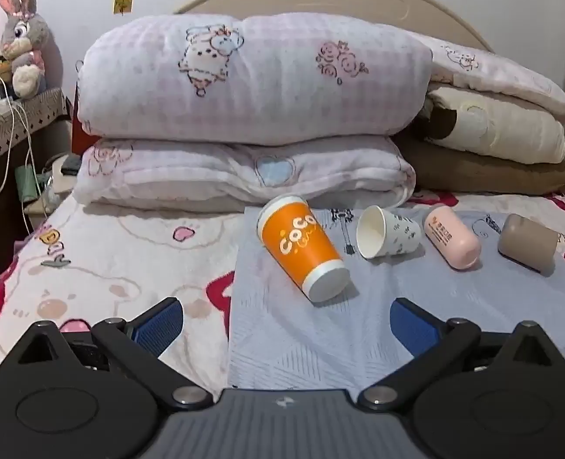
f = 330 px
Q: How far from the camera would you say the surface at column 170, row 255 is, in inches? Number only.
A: 18.7
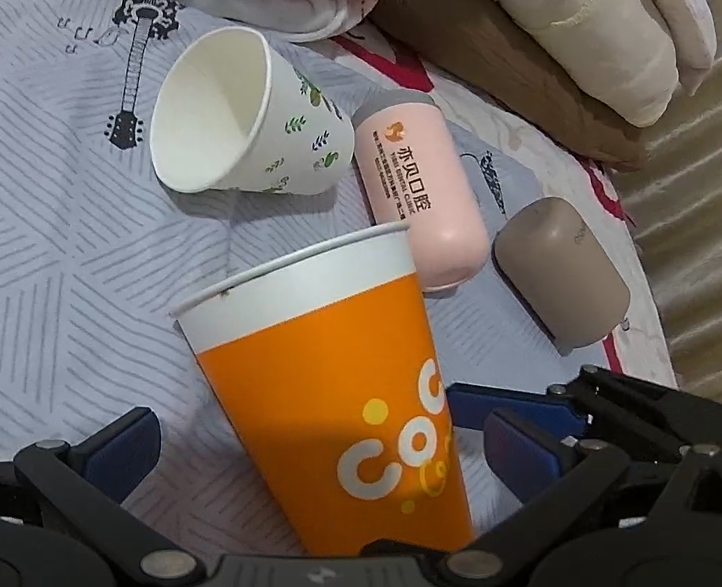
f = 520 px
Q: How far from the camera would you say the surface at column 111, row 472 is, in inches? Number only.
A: 4.2
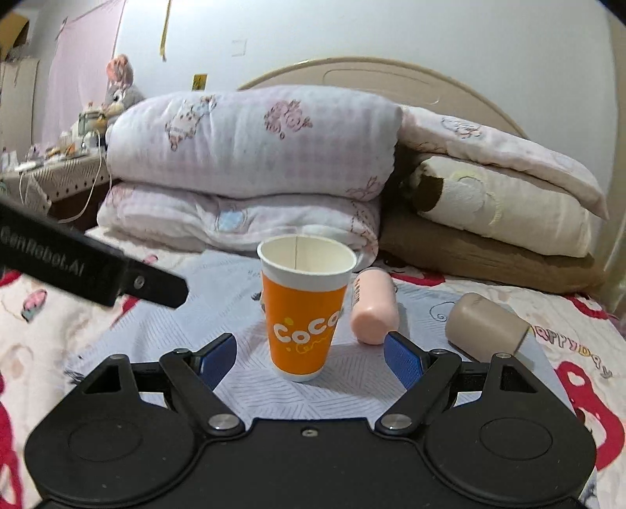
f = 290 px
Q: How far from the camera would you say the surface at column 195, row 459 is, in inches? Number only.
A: 1.8
